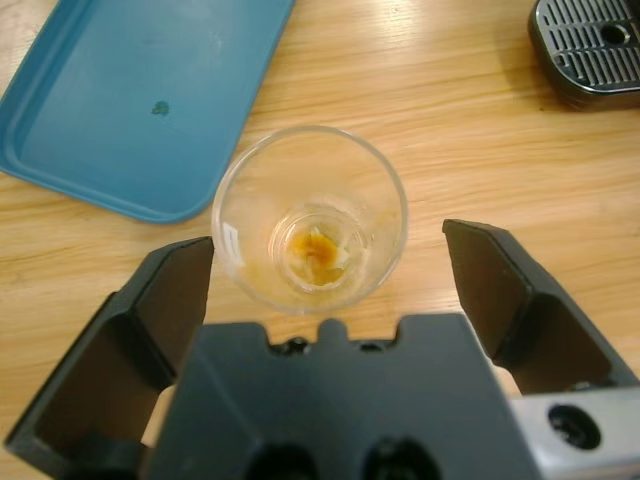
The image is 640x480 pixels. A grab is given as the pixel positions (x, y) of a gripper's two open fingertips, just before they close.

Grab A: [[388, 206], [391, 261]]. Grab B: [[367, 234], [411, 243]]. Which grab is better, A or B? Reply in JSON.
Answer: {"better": "B", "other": "too_narrow"}

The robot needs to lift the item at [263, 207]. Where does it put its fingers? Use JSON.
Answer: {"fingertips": [[361, 237], [418, 229]]}

